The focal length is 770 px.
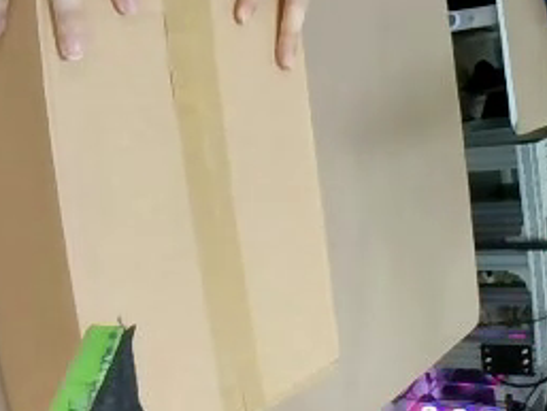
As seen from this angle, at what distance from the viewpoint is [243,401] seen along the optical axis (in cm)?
53.7

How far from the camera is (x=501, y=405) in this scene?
2.326 m

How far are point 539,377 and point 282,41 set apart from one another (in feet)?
5.289

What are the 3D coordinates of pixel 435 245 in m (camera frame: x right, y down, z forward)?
(0.213, 0.054, 1.002)

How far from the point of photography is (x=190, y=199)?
505mm

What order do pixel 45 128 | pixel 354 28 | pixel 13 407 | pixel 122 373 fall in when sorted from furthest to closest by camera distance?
pixel 354 28, pixel 13 407, pixel 45 128, pixel 122 373

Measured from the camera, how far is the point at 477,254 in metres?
1.951

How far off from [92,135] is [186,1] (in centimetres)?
12.6

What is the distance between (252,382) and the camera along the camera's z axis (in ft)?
1.794

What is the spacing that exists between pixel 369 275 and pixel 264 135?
355 mm

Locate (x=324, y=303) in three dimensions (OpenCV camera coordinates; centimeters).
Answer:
(4.1, 8.0, 62.3)

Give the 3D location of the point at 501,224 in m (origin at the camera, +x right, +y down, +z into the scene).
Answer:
(0.678, 0.061, 2.232)

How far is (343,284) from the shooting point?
0.833 meters

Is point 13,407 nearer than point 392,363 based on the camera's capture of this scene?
Yes

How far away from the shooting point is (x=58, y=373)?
45.3 cm

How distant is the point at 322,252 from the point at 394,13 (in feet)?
1.429

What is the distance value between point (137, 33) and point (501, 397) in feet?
6.983

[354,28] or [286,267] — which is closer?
[286,267]

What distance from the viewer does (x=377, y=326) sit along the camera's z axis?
0.883 m

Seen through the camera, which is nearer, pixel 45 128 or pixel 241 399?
pixel 45 128

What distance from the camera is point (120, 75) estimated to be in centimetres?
45.5

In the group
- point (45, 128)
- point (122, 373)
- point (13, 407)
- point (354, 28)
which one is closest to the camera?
point (122, 373)

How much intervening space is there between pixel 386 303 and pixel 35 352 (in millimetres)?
519
